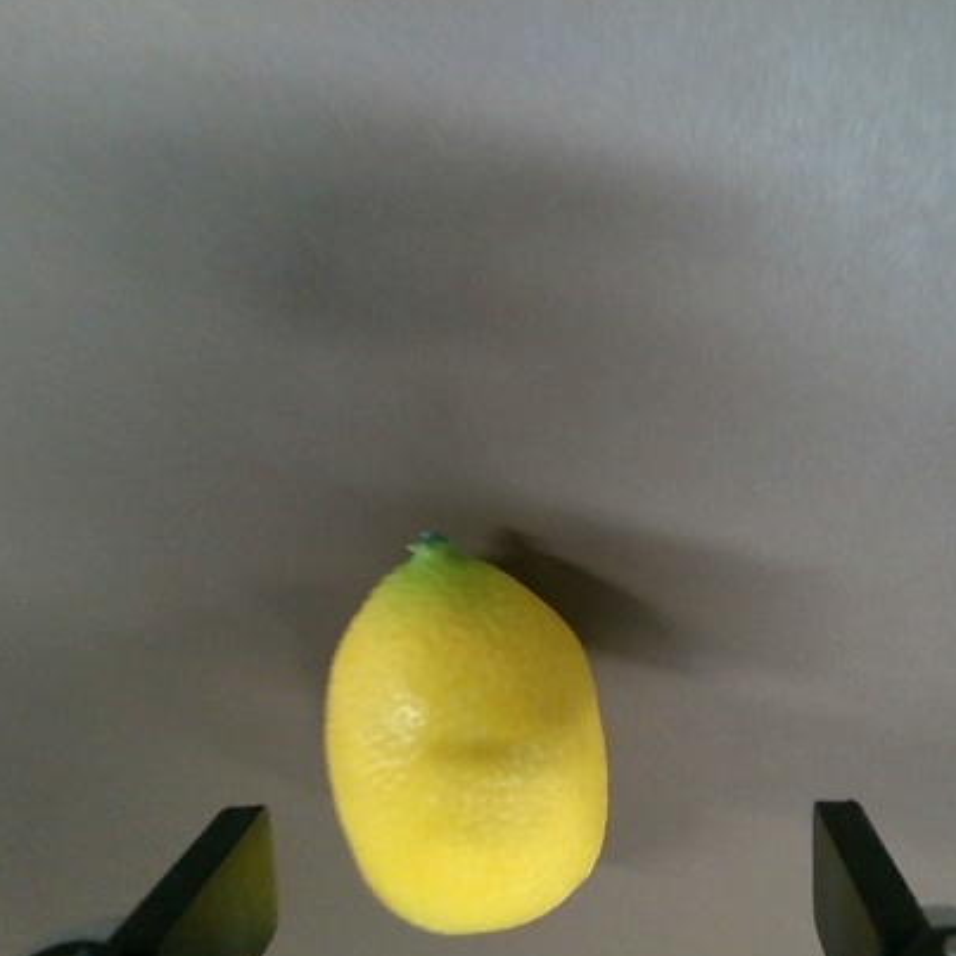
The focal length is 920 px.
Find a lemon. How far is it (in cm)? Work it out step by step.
Location: (466, 746)
Endpoints: (438, 538), (487, 931)
Size in the image = sqrt((487 - 438)**2 + (931 - 538)**2) = 396 px
Actual size ~ 8.2 cm
Depth = focal length * actual size / size in the image = 920 * 8.2 / 396 = 19.1 cm
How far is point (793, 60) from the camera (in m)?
0.183
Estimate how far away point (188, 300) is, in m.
0.209
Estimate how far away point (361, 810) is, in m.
0.183
